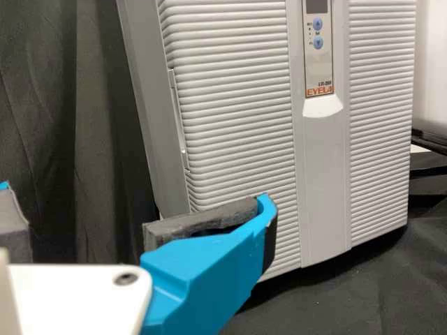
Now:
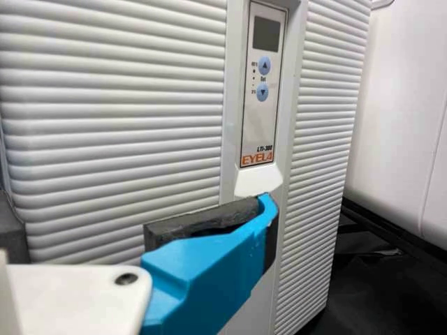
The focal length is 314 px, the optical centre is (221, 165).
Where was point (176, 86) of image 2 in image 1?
[255, 47]
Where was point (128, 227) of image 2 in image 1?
[235, 133]
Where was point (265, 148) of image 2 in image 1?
[325, 83]
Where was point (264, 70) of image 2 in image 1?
[317, 27]
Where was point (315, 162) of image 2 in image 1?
[375, 93]
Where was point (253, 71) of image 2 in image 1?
[309, 29]
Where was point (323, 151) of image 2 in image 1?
[382, 84]
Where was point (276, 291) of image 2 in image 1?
[349, 195]
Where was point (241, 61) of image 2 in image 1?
[298, 23]
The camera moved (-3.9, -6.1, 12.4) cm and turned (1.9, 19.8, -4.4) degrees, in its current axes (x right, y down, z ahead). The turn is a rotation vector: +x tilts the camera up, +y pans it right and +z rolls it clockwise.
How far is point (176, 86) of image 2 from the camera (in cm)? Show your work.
Match in image 1: (255, 47)
Lens distortion: small
Without the rotation = (255, 47) rotated by (-1.9, -19.8, 4.4) degrees = (154, 56)
Shift in y = 56 - 86 = -30 px
Pixels from centre = 56 - 165 = -109 px
Depth = (focal length × move down - pixels from centre × move ahead) / shift = (314 × (-6.1) - (-109) × 12.4) / (-30) = (-1915.4 - (-1351.6)) / (-30) = -563.8 / (-30) = 18.8 cm
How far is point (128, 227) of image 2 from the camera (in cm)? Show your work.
Match in image 1: (235, 133)
Lens distortion: small
Without the rotation = (235, 133) rotated by (-1.9, -19.8, 4.4) degrees = (126, 139)
Shift in y = 139 - 227 = -88 px
Pixels from centre = 139 - 165 = -26 px
Depth = (focal length × move down - pixels from centre × move ahead) / shift = (314 × (-6.1) - (-26) × 12.4) / (-88) = (-1915.4 - (-322.4)) / (-88) = -1593 / (-88) = 18.1 cm
